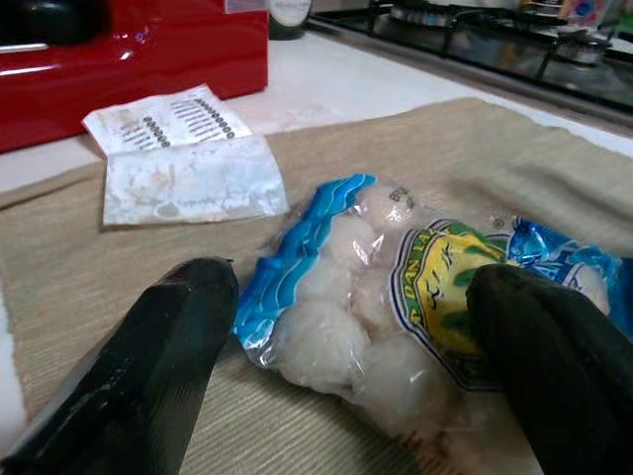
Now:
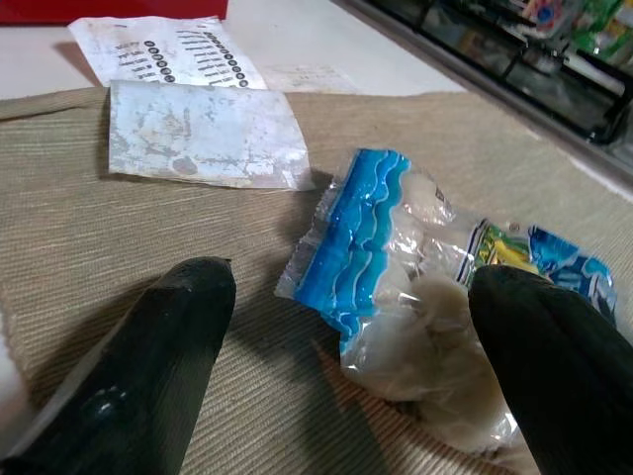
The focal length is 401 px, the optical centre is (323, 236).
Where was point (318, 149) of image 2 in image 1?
[298, 177]
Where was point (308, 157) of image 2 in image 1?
[283, 186]
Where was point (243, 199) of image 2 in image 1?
[222, 230]
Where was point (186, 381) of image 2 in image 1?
on the gripper
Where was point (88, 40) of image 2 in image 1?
[98, 127]
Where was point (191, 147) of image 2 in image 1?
[174, 195]
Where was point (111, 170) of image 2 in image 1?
[105, 223]
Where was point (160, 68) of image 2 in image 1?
[157, 137]
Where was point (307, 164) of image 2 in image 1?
[282, 192]
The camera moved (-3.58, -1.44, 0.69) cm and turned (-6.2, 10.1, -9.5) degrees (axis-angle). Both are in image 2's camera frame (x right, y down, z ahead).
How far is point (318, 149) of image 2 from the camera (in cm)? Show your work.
Match in image 1: (298, 177)
Lens distortion: small
With the camera's turn undone = (298, 177) rotated by (6.2, -10.1, 9.5) degrees = (239, 120)
Shift in x = 239 - 318 = -79 px
Pixels from centre = 239 - 323 = -84 px
Depth = (focal length * move right - pixels from centre * move ahead) / shift = (401 * (-3.58) - (-84) * 0.69) / (-79) = (-1435.58 - (-57.96)) / (-79) = -1377.62 / (-79) = 17.4 cm
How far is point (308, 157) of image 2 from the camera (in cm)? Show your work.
Match in image 1: (283, 186)
Lens distortion: small
With the camera's turn undone = (283, 186) rotated by (6.2, -10.1, 9.5) degrees = (221, 126)
Shift in x = 221 - 308 = -87 px
Pixels from centre = 221 - 323 = -102 px
Depth = (focal length * move right - pixels from centre * move ahead) / shift = (401 * (-3.58) - (-102) * 0.69) / (-87) = (-1435.58 - (-70.38)) / (-87) = -1365.2 / (-87) = 15.7 cm
